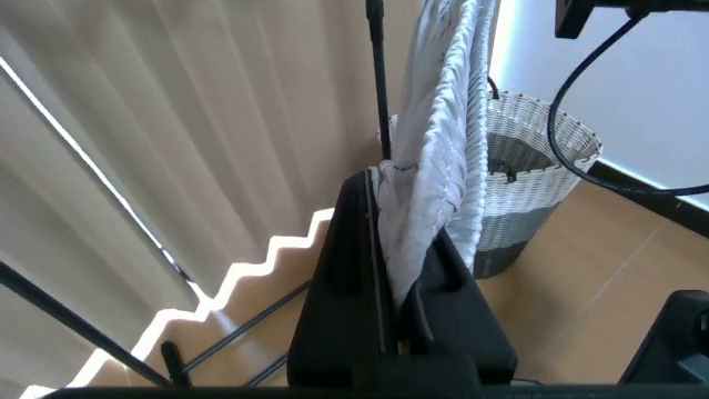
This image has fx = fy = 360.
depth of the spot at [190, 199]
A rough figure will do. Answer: ~96 cm.
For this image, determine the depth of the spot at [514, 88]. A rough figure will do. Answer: ~146 cm.
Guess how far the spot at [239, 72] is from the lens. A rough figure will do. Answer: ~83 cm.
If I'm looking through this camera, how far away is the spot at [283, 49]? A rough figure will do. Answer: ~87 cm.
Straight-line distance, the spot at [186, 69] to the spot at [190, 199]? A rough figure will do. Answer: ~34 cm.
